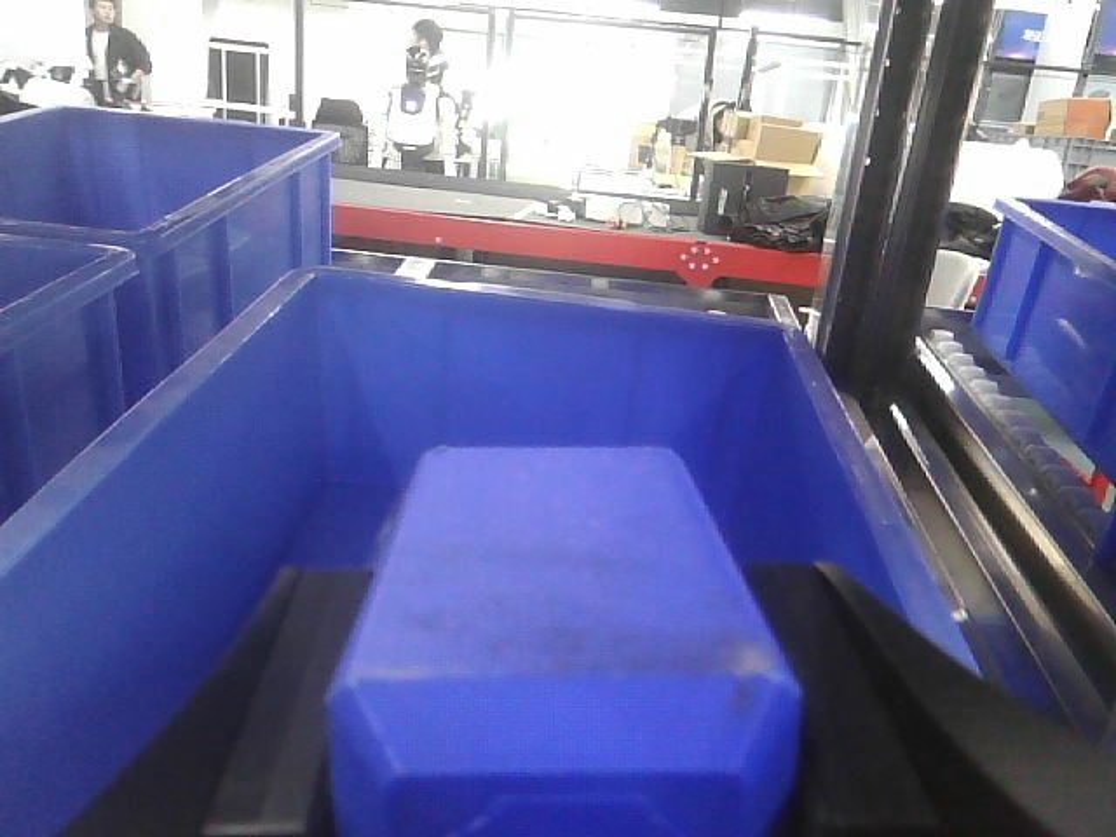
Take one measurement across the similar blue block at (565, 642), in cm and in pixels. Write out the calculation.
Actual span ≈ 3.8 cm
Endpoints: (351, 642), (775, 642)
Span in pixels = 775 - 351 = 424 px
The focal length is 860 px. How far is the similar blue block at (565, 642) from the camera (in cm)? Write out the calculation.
Distance from the camera = focal length · actual span / span in pixels = 860 · 3.8 / 424 = 7.7 cm
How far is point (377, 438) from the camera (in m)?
0.652
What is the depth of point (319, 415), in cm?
63.4
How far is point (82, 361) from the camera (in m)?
0.577
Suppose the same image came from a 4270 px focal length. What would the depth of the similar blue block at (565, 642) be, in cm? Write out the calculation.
Distance from the camera = focal length · actual span / span in pixels = 4270 · 3.8 / 424 = 38.3 cm
